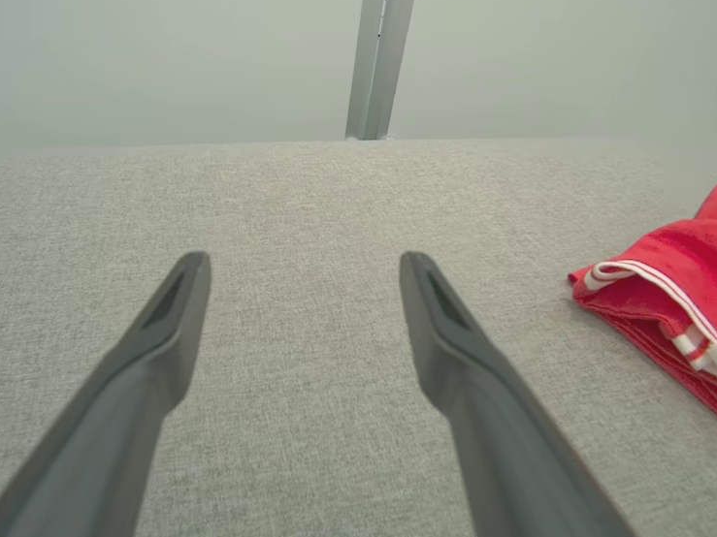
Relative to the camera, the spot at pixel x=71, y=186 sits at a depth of 29cm.
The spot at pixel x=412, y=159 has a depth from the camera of 40cm.
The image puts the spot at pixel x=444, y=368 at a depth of 9cm.
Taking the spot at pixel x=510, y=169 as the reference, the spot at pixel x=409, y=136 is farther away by 39cm.
